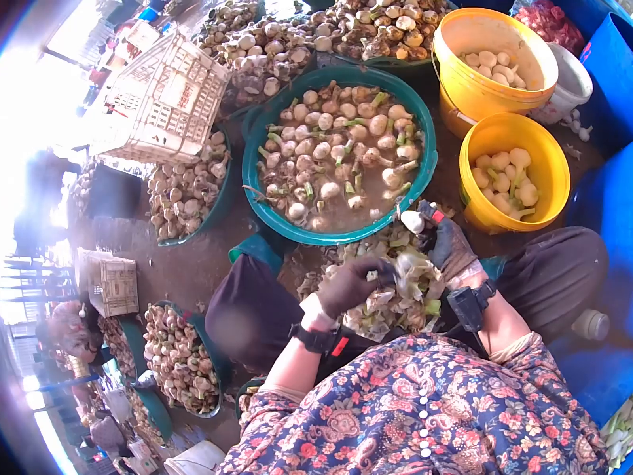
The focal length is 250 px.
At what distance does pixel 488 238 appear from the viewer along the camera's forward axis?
1.978 ft

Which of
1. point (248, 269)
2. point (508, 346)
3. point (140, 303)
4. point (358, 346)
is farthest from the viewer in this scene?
point (140, 303)

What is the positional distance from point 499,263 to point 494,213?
0.103m

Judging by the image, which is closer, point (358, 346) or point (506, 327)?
point (506, 327)

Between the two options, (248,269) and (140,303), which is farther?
(140,303)

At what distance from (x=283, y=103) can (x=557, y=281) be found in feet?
2.742

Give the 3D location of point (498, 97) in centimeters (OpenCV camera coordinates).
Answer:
(35.2, -29.2, 33.0)

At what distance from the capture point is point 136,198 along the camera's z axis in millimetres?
1315

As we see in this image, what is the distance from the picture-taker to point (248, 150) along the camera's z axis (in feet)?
2.348

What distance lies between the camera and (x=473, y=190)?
0.399 metres

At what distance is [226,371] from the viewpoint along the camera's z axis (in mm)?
926

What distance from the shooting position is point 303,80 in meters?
0.658

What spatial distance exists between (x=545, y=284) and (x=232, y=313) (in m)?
0.567

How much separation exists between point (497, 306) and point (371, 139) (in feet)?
1.713

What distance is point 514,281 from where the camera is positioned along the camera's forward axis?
30.4 cm

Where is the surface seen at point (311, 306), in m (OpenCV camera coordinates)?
(-0.009, 0.106, 0.369)

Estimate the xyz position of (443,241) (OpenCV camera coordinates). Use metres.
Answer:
(0.195, 0.005, 0.341)

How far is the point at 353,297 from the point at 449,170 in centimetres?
54.2

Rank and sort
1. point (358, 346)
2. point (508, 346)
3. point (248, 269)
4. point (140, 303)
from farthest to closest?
point (140, 303)
point (248, 269)
point (358, 346)
point (508, 346)

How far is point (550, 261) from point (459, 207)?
38.9 cm

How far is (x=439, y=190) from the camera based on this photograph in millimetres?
658

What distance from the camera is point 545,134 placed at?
1.086 feet
